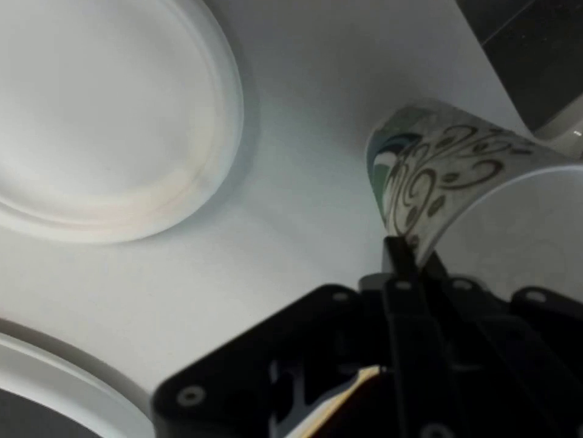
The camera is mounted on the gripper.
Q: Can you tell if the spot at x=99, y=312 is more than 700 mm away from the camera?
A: no
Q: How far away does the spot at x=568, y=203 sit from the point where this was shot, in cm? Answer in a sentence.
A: Measured from the camera, the spot at x=568, y=203 is 16.2 cm away.
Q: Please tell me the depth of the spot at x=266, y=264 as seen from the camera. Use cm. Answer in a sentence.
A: Looking through the camera, the spot at x=266, y=264 is about 29.1 cm away.
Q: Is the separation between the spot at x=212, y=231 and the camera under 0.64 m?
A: yes
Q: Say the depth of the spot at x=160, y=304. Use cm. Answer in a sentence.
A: The spot at x=160, y=304 has a depth from the camera of 29.4 cm.
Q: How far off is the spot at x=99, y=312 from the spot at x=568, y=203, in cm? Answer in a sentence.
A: The spot at x=568, y=203 and the spot at x=99, y=312 sit about 26.6 cm from each other.
